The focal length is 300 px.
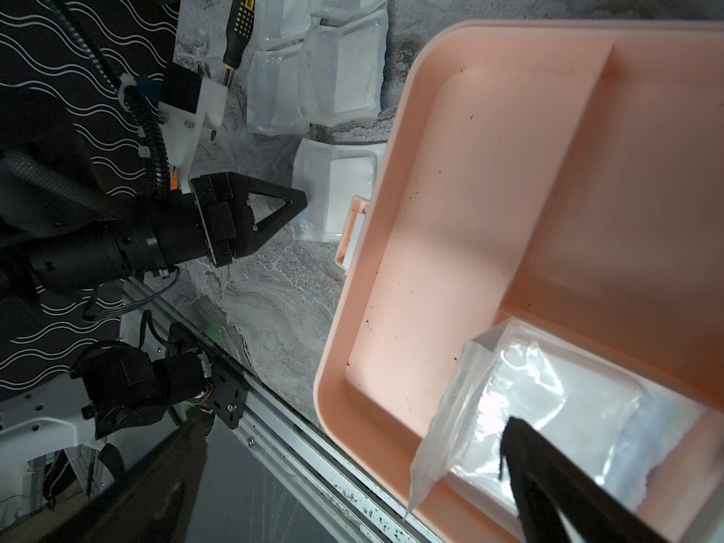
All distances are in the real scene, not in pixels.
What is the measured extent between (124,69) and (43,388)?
18.81 inches

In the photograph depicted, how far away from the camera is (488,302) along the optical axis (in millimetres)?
161

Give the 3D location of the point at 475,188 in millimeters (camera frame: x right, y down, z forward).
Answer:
(60, -42, 162)

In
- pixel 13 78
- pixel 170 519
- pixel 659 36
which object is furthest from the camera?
pixel 13 78

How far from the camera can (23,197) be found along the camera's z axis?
0.176 m

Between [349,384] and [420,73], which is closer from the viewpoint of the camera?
[420,73]

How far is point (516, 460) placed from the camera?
0.298ft

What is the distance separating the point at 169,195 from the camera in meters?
0.247

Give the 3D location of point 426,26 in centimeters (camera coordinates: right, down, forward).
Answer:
(6.0, -21.2, 27.9)

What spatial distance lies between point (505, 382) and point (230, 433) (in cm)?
41.5

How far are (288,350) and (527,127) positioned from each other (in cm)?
32.5

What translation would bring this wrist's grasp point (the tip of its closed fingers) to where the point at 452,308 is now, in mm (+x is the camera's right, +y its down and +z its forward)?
(51, -30, 75)

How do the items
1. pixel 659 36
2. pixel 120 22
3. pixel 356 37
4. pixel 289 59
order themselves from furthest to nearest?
pixel 120 22 > pixel 289 59 > pixel 356 37 > pixel 659 36

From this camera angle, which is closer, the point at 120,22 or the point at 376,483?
the point at 376,483

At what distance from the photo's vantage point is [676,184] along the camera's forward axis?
0.122 m

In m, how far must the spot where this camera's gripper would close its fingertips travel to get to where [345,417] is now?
0.107

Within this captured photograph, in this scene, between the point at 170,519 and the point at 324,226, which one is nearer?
the point at 170,519

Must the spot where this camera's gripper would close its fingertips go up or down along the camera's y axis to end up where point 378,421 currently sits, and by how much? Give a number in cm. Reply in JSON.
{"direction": "down", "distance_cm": 4.0}

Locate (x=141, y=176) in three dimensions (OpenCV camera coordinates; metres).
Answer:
(-0.423, -0.169, 0.572)

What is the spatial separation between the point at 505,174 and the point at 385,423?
0.497 ft

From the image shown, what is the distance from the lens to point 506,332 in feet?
0.505

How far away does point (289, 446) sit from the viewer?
38.2 centimetres

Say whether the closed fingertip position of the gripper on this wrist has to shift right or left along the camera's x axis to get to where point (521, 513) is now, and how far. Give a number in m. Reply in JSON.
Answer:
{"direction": "right", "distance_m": 0.046}

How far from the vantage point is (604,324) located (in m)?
0.136

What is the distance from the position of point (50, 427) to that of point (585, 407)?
45.4 centimetres

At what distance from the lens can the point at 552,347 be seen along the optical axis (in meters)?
0.143

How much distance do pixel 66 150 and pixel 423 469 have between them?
0.877 feet
